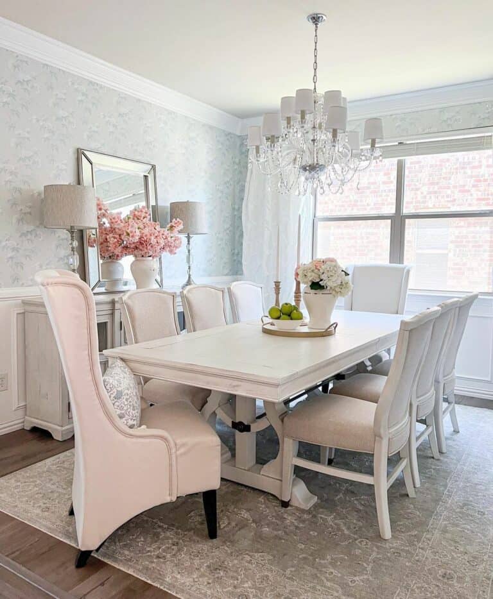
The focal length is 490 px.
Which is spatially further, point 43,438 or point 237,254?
point 237,254

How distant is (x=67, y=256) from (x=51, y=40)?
1.44 metres

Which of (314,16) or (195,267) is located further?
(195,267)

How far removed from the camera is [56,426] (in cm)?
316

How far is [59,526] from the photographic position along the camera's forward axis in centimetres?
214

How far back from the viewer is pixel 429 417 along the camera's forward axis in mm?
2857

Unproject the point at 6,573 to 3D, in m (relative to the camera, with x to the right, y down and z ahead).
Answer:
(-0.89, 1.02, 1.83)

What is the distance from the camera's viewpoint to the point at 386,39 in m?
3.22

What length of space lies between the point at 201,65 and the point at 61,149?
1.22 m

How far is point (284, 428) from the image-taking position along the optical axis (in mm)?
2320

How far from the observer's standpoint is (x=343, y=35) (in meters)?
3.16

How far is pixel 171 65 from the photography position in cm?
371

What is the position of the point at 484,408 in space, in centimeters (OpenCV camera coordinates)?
(190, 87, 393)

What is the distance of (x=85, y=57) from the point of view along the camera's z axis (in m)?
3.53

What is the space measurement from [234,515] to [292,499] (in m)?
0.29

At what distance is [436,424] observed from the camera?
9.79ft

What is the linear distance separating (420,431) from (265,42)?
2746 millimetres

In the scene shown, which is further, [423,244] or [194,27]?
[423,244]

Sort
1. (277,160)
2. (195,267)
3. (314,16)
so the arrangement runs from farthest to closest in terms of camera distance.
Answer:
(195,267)
(277,160)
(314,16)

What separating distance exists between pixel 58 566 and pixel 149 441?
58 centimetres

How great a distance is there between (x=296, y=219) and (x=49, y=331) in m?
2.72

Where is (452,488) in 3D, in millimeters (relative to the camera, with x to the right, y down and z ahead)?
(1058, 969, 2535)

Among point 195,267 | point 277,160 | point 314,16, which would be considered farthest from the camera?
point 195,267
